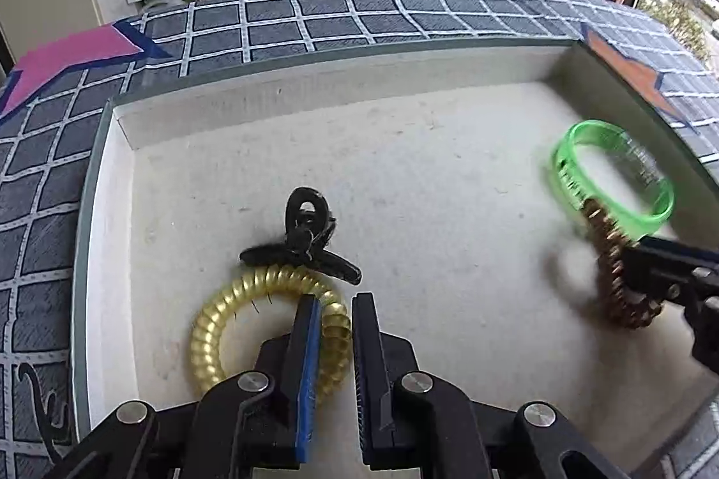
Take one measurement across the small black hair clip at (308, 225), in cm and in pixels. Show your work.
Physical size ≈ 2.7 cm
Endpoints: (301, 266), (314, 190)
Apparent size = √((314 − 301)² + (266 − 190)²) = 77 px
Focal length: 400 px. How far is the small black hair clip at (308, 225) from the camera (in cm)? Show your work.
Distance = focal length × physical size / apparent size = 400 × 2.7 / 77 = 14.0 cm
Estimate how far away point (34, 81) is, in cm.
24.0
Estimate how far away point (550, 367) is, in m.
0.12
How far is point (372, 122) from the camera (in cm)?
19.7
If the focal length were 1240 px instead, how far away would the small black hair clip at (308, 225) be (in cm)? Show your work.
Distance = focal length × physical size / apparent size = 1240 × 2.7 / 77 = 43.5 cm
